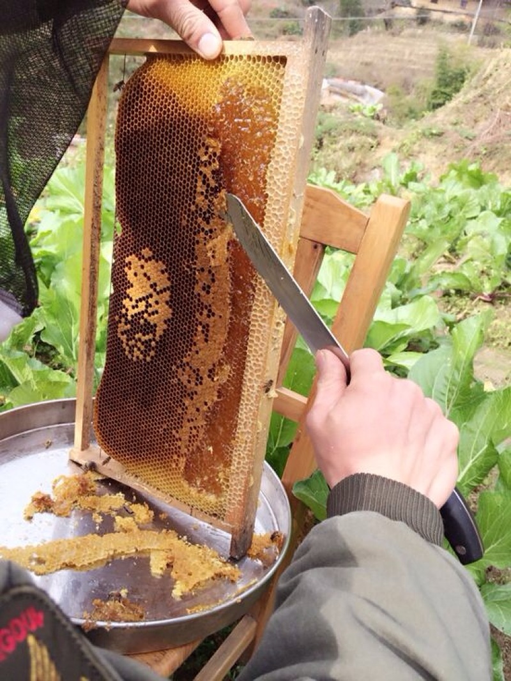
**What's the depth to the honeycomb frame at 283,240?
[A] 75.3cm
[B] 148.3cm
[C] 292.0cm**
[A]

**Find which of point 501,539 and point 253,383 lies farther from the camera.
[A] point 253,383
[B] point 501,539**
[B]

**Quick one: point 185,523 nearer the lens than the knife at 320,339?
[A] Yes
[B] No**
[B]

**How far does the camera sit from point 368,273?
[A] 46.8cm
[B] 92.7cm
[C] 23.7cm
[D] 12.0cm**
[B]

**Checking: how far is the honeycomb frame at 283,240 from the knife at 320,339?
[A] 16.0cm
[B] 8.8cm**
[B]

